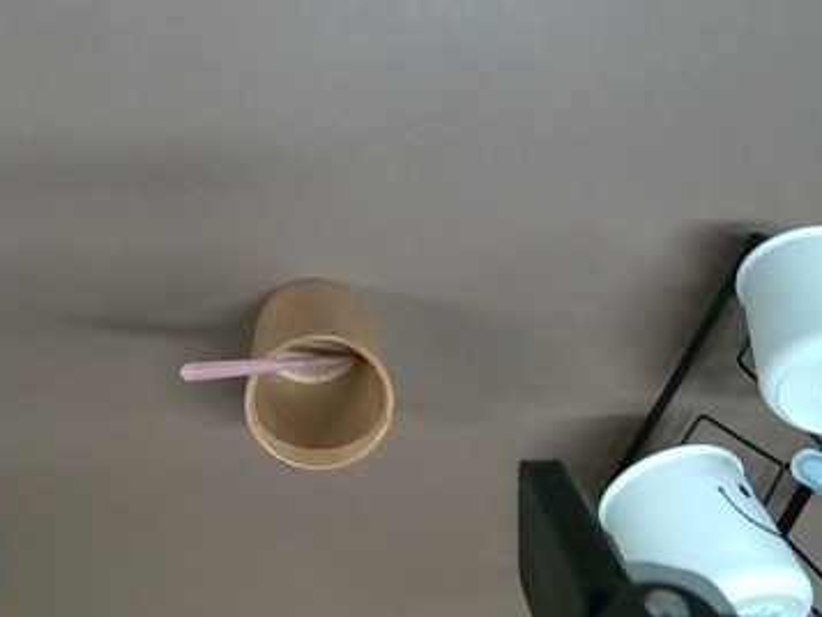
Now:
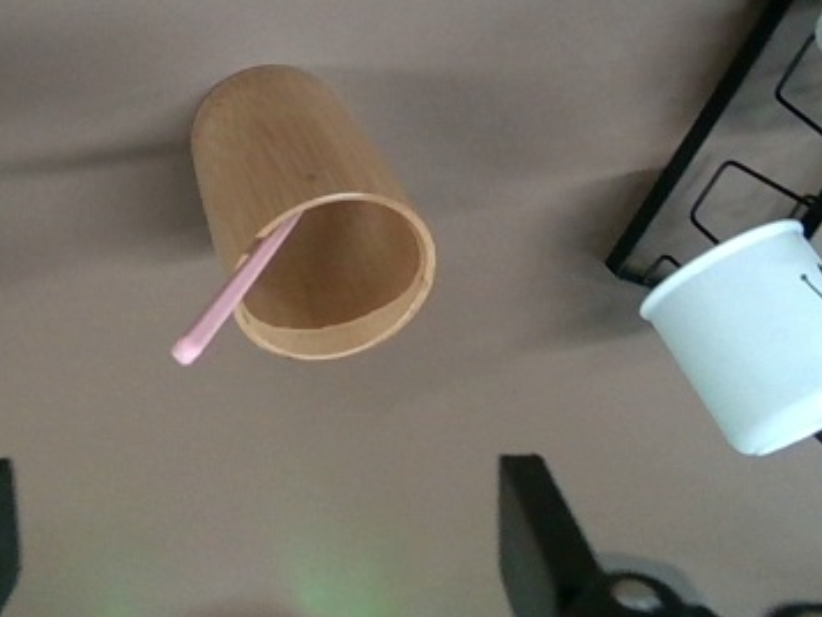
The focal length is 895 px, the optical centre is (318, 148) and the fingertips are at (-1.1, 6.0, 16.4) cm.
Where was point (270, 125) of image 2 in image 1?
[300, 303]
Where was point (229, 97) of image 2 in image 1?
[282, 291]
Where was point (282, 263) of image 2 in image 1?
[298, 409]
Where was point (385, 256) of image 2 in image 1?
[369, 411]
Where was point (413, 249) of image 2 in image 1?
[380, 396]
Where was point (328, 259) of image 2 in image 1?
[333, 414]
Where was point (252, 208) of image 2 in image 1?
[271, 344]
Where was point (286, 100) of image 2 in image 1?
[317, 292]
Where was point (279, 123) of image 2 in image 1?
[306, 302]
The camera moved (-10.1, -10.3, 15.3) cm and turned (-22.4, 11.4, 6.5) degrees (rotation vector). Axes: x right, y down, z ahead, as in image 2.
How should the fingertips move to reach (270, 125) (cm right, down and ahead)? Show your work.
Same point in image 1: (300, 303)
Lens distortion: small
Without the rotation = (300, 303) rotated by (22.4, -11.4, -6.5) degrees = (114, -41)
Disparity in y = -41 - 125 = -166 px
Pixels from centre = -41 - 148 = -189 px
Depth = (focal length * move down - pixels from centre * move ahead) / disparity = (895 * (-10.3) - (-189) * 15.3) / (-166) = (-9218.5 - (-2891.7)) / (-166) = -6326.8 / (-166) = 38.1 cm
Right of the camera = (x - centre x) * depth / focal length = (270 - 318) * 38.1 / 895 = -2.0 cm
Down from the camera = (y - centre y) * depth / focal length = (125 - 148) * 38.1 / 895 = -1.0 cm
Offset = (right, down, depth) - fingertips = (-2.0, -1.0, 38.1) - (-1.1, 6.0, 16.4) = (-0.9, -7.0, 21.7) cm
Would the fingertips close on that exact spot? no
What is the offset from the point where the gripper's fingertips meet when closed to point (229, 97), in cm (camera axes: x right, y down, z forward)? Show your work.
Same point in image 1: (282, 291)
Lens distortion: small
Without the rotation = (282, 291) rotated by (22.4, -11.4, -6.5) degrees = (93, -51)
Disparity in y = -51 - 97 = -148 px
Pixels from centre = -51 - 148 = -199 px
Depth = (focal length * move down - pixels from centre * move ahead) / disparity = (895 * (-10.3) - (-199) * 15.3) / (-148) = (-9218.5 - (-3044.7)) / (-148) = -6173.8 / (-148) = 41.7 cm
Right of the camera = (x - centre x) * depth / focal length = (229 - 318) * 41.7 / 895 = -4.1 cm
Down from the camera = (y - centre y) * depth / focal length = (97 - 148) * 41.7 / 895 = -2.4 cm
Offset = (right, down, depth) - fingertips = (-4.1, -2.4, 41.7) - (-1.1, 6.0, 16.4) = (-3.0, -8.4, 25.3) cm
Would the fingertips close on that exact spot? no
